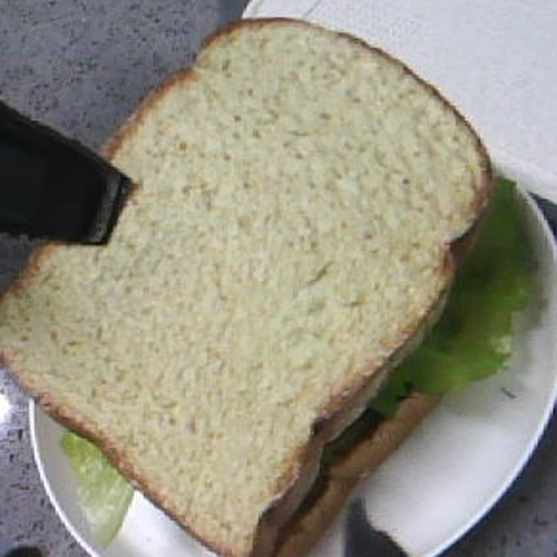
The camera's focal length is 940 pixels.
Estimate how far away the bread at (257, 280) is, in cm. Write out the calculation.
Real size ~ 14.4 cm
Opposite edges: (119, 466), (413, 74)
Size in pixels = sqrt((413 - 119)**2 + (466 - 74)**2) = 490 px
Distance from the camera = focal length * real size / size in pixels = 940 * 14.4 / 490 = 27.6 cm
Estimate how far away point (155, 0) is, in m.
0.449
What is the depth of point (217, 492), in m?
0.274
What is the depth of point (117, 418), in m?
0.282
